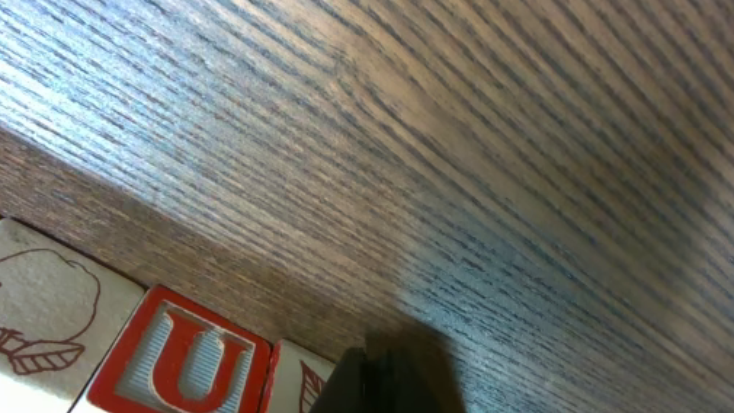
Let me know the depth of point (672, 333). Use centimeters. Format: JSON
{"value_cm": 10.5}

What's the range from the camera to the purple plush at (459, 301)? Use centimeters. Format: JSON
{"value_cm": null}

I want to know how far point (297, 13) is from the camera. Use centimeters. Format: JSON
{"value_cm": 7.4}

Give the pixel coordinates of an outline drawing. Format: JSON
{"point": [15, 304]}

